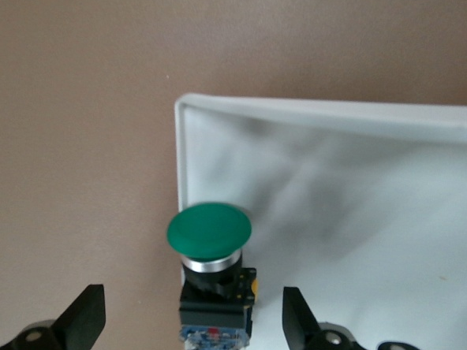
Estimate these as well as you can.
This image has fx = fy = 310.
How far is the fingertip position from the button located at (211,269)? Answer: 3.7 centimetres
